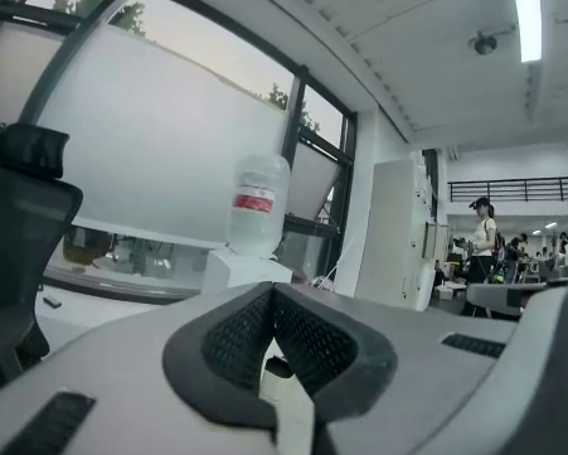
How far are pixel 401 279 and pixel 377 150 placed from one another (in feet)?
4.459

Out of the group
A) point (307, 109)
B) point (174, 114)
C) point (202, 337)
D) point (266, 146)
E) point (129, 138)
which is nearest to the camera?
point (202, 337)

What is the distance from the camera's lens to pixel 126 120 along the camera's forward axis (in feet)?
2.563

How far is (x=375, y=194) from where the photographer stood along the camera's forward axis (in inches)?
70.71

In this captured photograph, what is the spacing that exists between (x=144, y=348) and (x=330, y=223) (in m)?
2.089

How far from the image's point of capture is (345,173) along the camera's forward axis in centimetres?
203.4

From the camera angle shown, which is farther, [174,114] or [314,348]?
[174,114]

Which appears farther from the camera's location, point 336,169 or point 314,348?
point 336,169

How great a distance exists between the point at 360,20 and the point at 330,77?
645mm

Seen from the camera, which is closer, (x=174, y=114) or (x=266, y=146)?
(x=174, y=114)

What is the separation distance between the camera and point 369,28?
1.086 m

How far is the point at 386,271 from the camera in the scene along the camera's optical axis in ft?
5.311

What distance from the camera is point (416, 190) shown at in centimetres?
152.3

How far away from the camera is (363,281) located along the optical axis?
5.785 feet

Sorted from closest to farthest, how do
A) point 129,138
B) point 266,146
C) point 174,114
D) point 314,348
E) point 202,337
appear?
point 202,337
point 314,348
point 129,138
point 174,114
point 266,146

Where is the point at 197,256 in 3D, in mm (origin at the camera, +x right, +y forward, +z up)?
(-585, 1239, -212)

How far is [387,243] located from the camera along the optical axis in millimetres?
1652

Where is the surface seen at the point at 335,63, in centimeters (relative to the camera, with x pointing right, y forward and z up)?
(53.6, 139.9, 155.9)

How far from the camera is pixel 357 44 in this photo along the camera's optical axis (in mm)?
1304

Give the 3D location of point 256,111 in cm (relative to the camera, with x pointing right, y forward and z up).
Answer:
(-21.3, 129.5, 90.0)

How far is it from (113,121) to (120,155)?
0.688 feet

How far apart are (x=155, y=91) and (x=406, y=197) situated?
2.119 meters

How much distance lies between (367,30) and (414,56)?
59.1 centimetres
